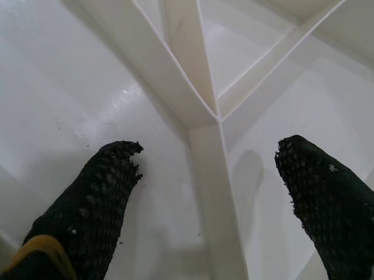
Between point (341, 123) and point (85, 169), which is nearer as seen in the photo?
point (85, 169)

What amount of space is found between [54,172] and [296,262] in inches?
5.46

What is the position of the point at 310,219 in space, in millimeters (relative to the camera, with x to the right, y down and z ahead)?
(41, 28, 77)

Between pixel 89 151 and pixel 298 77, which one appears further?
pixel 298 77

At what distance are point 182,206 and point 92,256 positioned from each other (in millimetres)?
56

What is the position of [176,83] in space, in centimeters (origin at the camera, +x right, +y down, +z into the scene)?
(-0.4, -2.2, 9.6)

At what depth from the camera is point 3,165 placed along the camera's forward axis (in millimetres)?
88

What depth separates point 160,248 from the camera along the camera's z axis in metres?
0.11

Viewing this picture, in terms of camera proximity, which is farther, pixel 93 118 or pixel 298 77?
pixel 298 77

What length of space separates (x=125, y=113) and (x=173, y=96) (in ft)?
0.08

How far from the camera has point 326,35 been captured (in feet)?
0.57

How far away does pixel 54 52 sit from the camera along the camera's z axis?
0.323ft

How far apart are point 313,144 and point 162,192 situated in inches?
2.66

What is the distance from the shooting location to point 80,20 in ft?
0.34

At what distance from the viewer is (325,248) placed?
0.07 metres

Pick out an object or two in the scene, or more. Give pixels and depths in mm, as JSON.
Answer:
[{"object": "smooth rib", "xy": [219, 192], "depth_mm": 104}]

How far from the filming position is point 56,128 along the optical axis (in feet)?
0.32

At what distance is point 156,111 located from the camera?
0.369 ft
